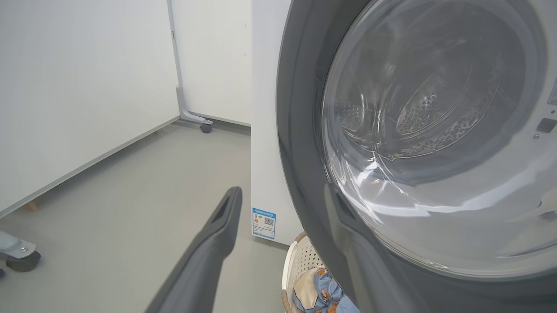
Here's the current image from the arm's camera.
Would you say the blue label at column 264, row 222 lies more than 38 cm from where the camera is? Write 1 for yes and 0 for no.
1
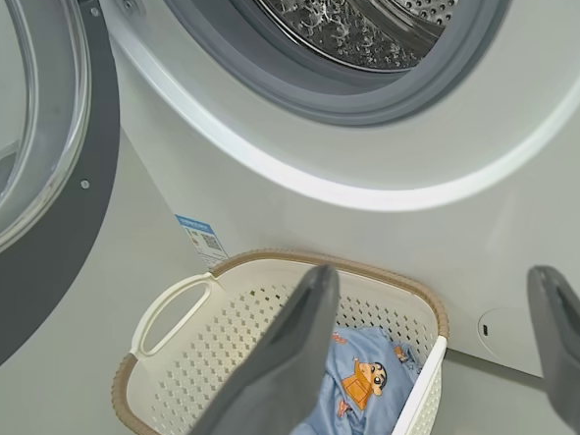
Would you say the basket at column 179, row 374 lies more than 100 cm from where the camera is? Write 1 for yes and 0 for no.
0
